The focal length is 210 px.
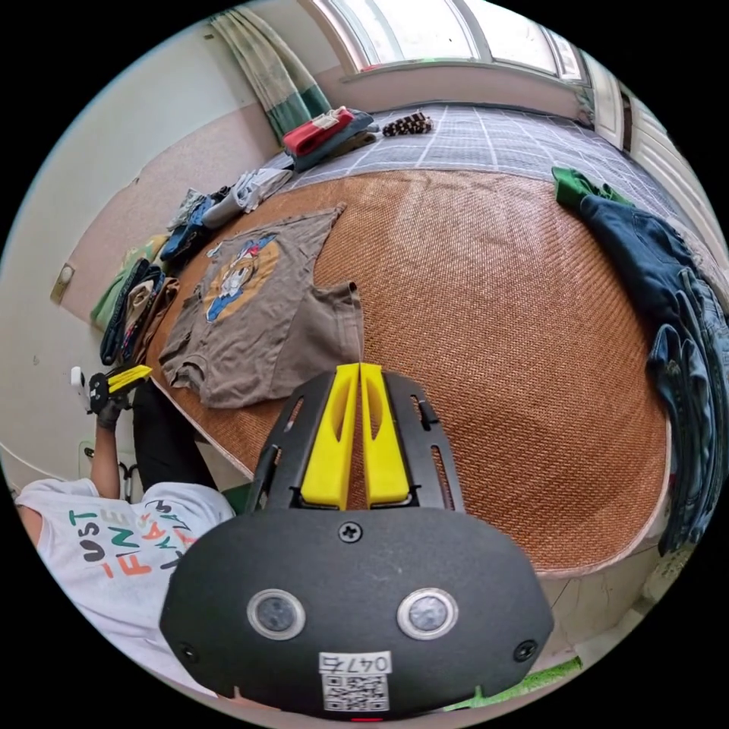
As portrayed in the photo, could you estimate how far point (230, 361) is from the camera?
370 millimetres

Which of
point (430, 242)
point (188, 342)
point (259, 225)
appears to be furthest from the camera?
point (259, 225)

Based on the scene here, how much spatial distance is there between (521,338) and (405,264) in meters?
0.220

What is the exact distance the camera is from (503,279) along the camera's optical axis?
0.902 ft

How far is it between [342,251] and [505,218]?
1.127 feet

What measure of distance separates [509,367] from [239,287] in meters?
0.581

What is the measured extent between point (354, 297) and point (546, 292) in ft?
1.004

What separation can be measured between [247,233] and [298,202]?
0.705 feet

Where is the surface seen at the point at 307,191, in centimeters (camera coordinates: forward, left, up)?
(58.7, 21.3, 64.5)

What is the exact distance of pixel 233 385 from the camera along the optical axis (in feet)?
1.141

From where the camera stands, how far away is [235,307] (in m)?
0.428

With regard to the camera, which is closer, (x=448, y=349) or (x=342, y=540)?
(x=342, y=540)

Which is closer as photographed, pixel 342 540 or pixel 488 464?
pixel 342 540

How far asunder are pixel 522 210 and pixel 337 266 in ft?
1.355

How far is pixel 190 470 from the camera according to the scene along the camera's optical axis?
562 mm

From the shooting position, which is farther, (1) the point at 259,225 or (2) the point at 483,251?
(1) the point at 259,225

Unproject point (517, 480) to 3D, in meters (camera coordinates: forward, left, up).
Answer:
(0.196, -0.176, -0.126)

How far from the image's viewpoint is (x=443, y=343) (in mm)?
274

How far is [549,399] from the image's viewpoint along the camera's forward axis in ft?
0.687

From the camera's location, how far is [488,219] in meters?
0.321

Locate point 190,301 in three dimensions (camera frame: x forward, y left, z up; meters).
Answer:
(0.537, 0.577, 0.234)

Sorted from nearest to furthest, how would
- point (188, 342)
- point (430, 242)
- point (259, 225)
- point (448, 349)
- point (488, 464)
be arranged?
point (488, 464) → point (448, 349) → point (430, 242) → point (188, 342) → point (259, 225)

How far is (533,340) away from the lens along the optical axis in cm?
23.4
